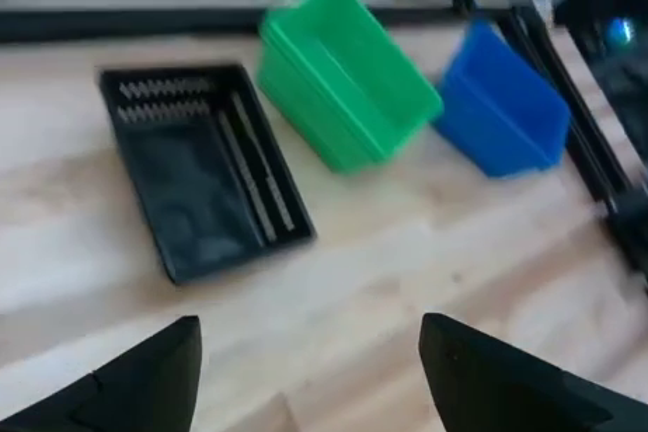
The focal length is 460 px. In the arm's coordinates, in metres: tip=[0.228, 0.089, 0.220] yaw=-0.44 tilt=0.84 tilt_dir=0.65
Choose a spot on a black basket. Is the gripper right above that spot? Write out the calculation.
Black basket: pixel (204, 176)
Spot straight below the gripper: (128, 397)
Offset right in the picture ≈ 0.039 m
Offset up in the picture ≈ 0.173 m
Picture right, in the arm's axes = (cos(yaw), sin(yaw)) = (cos(-0.44), sin(-0.44)) = (0.905, -0.426)
Picture up, in the arm's axes = (-sin(yaw), cos(yaw)) = (0.426, 0.905)
Move = offset right × picture right + offset up × picture up = 0.039 × (0.905, -0.426) + 0.173 × (0.426, 0.905) = (0.109, 0.140) m
Target = tip + move = (0.228, 0.089) + (0.109, 0.140) = (0.337, 0.229) m
Length of the move = √(0.109² + 0.140²) = 0.177 m
Lined up (within 0.02 m)? 0.177 ≥ 0.02, so no
